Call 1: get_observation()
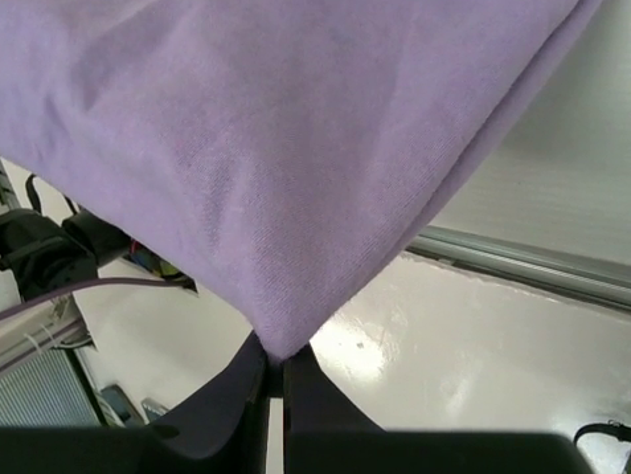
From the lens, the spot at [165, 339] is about 67 cm away.
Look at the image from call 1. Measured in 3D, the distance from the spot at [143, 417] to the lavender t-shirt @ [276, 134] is 86 cm.
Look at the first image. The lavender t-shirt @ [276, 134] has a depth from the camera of 16 cm.
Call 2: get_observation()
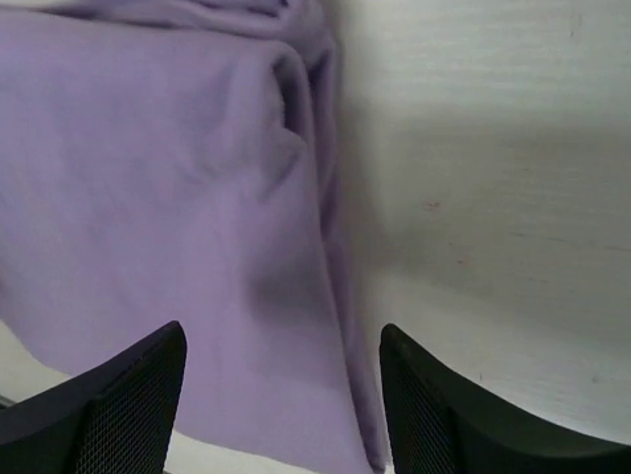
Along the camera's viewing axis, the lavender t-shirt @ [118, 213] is 18 cm out.
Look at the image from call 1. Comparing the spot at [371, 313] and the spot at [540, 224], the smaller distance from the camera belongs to the spot at [540, 224].
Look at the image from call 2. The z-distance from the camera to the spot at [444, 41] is 12 cm.
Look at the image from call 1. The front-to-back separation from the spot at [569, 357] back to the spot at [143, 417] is 58 cm.
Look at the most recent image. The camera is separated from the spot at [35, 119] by 16 cm.
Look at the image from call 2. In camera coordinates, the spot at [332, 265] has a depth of 17 cm.
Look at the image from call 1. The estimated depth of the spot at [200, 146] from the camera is 16 cm.
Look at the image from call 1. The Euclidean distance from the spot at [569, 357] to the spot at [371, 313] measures 14 cm.
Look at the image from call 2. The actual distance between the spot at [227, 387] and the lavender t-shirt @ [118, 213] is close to 9 cm.
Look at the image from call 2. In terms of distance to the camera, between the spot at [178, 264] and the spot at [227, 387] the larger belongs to the spot at [227, 387].
